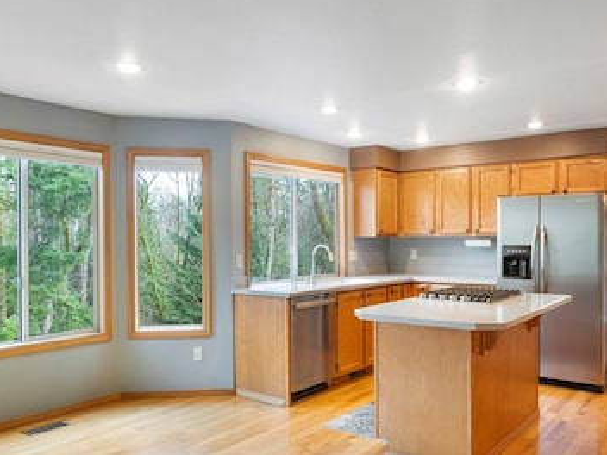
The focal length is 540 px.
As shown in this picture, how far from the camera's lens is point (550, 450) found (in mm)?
3335

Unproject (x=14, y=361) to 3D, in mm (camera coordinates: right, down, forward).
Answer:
(-2089, 973, 3897)

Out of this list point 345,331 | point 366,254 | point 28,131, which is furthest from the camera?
point 366,254

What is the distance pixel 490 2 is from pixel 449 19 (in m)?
0.24

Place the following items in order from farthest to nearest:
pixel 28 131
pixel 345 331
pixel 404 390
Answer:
pixel 345 331
pixel 28 131
pixel 404 390

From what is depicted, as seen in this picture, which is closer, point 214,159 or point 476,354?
point 476,354

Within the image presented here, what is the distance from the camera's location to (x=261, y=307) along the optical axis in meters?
4.50

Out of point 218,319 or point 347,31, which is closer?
point 347,31

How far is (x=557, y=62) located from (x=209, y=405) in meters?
3.53

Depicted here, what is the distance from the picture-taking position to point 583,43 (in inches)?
114

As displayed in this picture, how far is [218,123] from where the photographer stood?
15.4ft

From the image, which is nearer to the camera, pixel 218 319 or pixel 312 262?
pixel 218 319

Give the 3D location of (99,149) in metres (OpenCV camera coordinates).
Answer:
(-1.65, -0.63, 4.41)

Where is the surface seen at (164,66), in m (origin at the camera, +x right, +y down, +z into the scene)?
(-0.83, -0.96, 3.26)

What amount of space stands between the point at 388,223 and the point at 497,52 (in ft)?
10.8

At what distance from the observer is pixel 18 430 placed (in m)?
3.80

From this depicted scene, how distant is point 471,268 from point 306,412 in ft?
9.39

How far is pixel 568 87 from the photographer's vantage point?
3.70 m

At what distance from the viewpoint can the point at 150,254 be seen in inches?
182

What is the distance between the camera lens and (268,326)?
445 cm

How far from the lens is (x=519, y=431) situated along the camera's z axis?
360 cm

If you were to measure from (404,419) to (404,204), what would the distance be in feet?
11.3

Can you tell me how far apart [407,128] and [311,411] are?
2.73m
